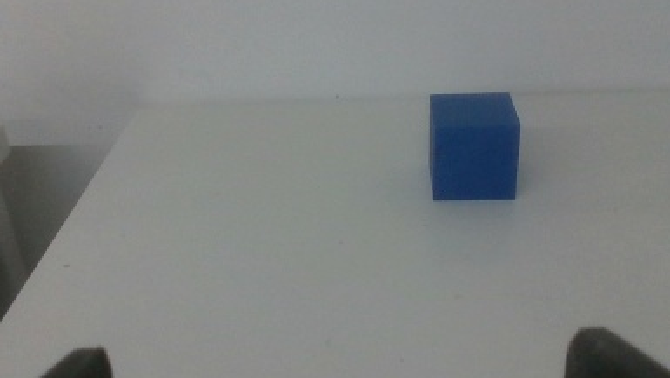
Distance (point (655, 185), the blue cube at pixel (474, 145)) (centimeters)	12.3
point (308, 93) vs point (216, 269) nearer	point (216, 269)
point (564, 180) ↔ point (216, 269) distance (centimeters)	22.7
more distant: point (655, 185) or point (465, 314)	point (655, 185)
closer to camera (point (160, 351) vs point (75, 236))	point (160, 351)
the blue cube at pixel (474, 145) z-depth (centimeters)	45.6
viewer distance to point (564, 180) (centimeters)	50.1
